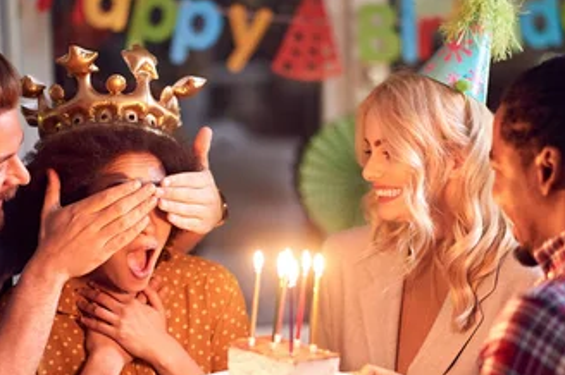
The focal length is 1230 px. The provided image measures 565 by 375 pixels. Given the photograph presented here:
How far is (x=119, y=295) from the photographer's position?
2.22 metres

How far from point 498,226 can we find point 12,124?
94 cm

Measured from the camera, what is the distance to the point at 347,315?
2.47m

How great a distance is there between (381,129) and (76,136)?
58 centimetres

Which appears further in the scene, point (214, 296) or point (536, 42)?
point (536, 42)

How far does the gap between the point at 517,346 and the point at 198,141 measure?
1.05 meters

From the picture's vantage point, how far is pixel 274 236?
4.28m

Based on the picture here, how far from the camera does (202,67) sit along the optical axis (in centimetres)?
409

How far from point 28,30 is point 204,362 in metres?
1.92

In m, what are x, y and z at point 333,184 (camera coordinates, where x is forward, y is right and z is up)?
(3.39, 0.14, 0.01)

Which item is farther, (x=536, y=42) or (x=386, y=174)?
(x=536, y=42)

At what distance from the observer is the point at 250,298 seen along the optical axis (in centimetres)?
429

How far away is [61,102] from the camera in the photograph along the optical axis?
2.37 metres

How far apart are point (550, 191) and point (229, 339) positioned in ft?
2.69

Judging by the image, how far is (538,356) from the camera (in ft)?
4.94

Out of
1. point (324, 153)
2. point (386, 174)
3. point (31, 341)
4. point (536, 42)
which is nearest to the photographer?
point (31, 341)

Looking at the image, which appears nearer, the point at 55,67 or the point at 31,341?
the point at 31,341

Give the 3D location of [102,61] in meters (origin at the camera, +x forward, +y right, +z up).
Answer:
(4.03, -0.59, 0.41)

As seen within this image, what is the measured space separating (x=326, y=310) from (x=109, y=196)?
627 mm

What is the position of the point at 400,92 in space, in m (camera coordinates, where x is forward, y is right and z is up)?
(2.37, 0.23, 0.18)

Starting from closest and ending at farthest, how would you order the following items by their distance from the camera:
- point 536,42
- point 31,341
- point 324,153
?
point 31,341 → point 324,153 → point 536,42

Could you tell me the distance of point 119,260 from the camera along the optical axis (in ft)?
7.23

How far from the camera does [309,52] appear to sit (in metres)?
4.04
